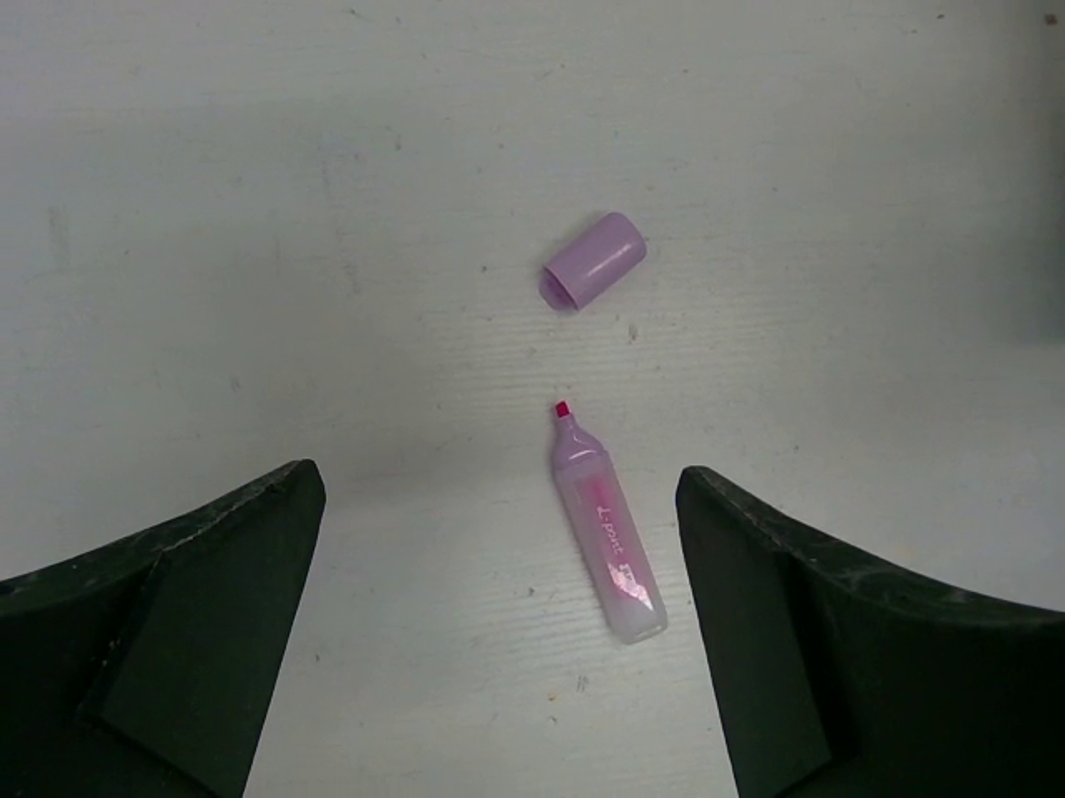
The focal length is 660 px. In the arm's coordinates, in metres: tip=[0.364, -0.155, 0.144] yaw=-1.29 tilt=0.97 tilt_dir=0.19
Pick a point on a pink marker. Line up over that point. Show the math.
Pink marker: at (586, 477)
Going straight down, the gripper lands at: (470, 467)
Gap right in the picture: about 0.046 m
Gap up in the picture: about -0.004 m
Picture right, in the arm's axes = (cos(yaw), sin(yaw)) = (cos(-1.29), sin(-1.29)) = (0.277, -0.961)
Picture up, in the arm's axes = (-sin(yaw), cos(yaw)) = (0.961, 0.277)
Move = gap right * picture right + gap up * picture up = 0.046 * (0.277, -0.961) + (-0.004) * (0.961, 0.277) = (0.009, -0.045) m
Target = tip + move = (0.364, -0.155) + (0.009, -0.045) = (0.373, -0.200) m
Length of the move = sqrt(0.009^2 + (-0.045)^2) = 0.046 m
Lined up already (within 0.02 m)? 0.046 >= 0.02, so no
